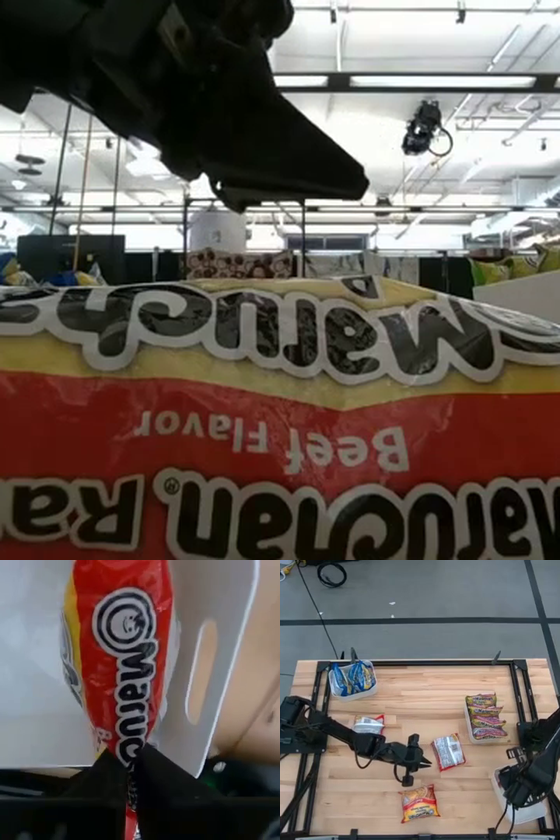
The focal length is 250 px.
How far is the red packet @ x=123, y=646 displaced sideways from the gripper fingers, in metres?
0.006 metres to the left.
